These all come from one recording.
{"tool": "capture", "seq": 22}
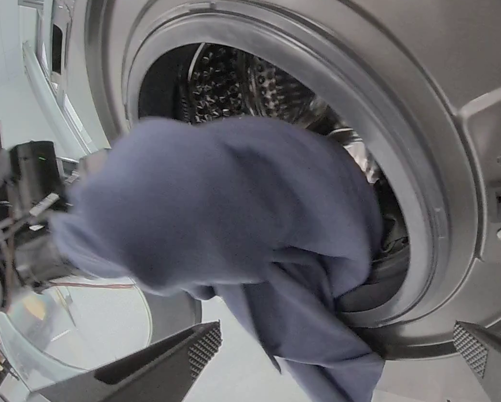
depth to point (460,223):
9.3 centimetres
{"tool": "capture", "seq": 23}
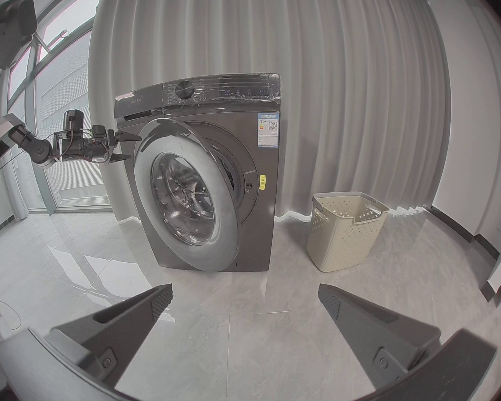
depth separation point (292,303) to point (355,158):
48.0 centimetres
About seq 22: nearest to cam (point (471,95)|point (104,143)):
point (471,95)
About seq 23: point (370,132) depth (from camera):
99.0 centimetres
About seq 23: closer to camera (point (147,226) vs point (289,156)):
point (147,226)
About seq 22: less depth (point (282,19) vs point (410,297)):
point (282,19)
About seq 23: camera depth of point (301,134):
104.4 centimetres
